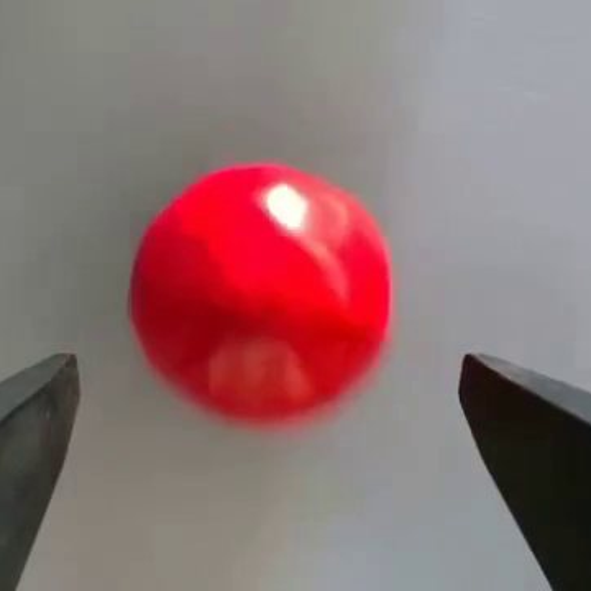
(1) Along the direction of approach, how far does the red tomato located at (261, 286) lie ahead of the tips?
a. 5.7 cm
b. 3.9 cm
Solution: b
